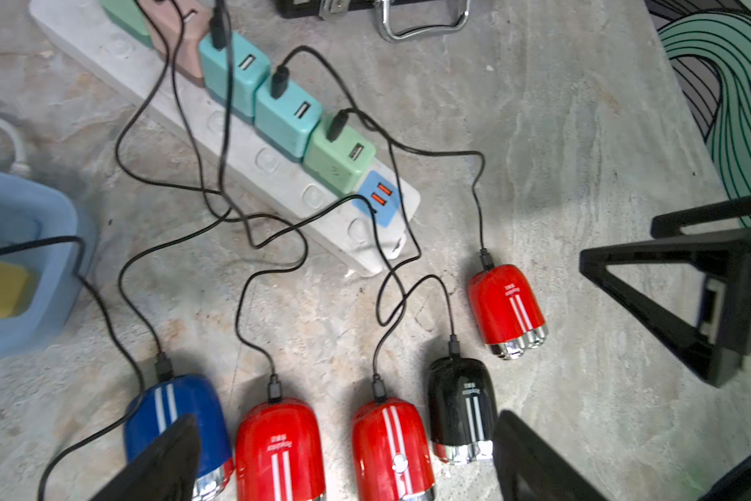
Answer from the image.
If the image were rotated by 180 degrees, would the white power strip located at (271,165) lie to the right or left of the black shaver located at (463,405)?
right
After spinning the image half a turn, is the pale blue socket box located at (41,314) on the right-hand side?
yes
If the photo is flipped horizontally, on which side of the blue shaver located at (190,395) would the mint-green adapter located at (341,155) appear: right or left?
left
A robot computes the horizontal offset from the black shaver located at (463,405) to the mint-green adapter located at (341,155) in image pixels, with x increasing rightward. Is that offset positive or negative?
negative
